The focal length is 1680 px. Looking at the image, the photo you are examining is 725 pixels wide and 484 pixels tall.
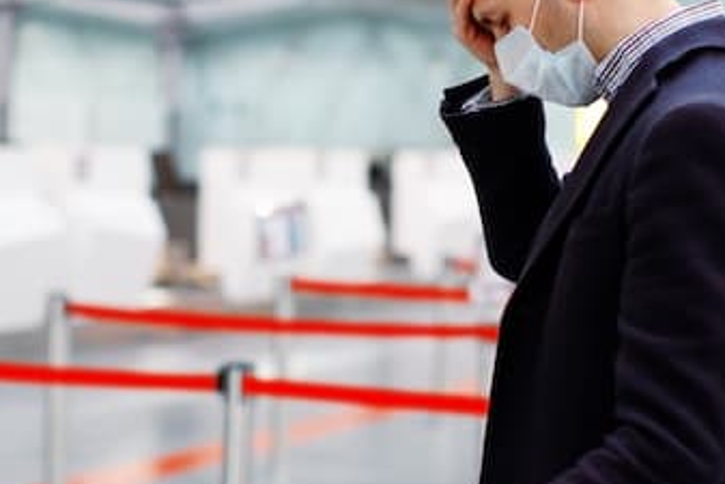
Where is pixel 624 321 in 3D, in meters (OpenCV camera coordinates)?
(0.29, 0.09, 1.86)

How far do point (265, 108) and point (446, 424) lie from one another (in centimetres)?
1588

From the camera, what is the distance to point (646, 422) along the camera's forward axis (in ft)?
5.98

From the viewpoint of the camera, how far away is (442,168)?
61.3 ft

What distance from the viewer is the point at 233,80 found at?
24.8m

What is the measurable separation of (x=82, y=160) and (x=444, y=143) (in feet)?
45.0

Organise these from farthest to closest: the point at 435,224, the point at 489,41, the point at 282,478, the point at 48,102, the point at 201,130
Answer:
the point at 201,130 → the point at 48,102 → the point at 435,224 → the point at 282,478 → the point at 489,41

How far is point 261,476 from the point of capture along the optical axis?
26.7 ft

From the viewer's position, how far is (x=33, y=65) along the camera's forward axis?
68.5 feet

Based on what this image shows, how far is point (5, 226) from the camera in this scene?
11.4 m

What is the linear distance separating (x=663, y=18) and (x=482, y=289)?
646 cm

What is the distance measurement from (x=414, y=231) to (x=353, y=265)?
1922mm

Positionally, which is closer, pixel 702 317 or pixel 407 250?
pixel 702 317

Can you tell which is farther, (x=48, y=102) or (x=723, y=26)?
(x=48, y=102)

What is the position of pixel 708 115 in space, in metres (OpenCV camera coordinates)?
(0.38, -0.14, 1.85)

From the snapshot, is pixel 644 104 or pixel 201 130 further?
pixel 201 130

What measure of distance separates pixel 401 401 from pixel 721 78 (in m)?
3.61

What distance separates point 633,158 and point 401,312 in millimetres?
14009

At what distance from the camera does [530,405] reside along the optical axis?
204 centimetres

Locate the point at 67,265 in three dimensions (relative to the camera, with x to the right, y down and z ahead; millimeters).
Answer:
(-2111, 168, 12080)

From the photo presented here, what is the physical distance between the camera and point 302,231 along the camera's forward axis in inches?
384

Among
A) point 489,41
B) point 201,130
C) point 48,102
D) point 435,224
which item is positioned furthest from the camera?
point 201,130

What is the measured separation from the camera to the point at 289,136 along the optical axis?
2578cm
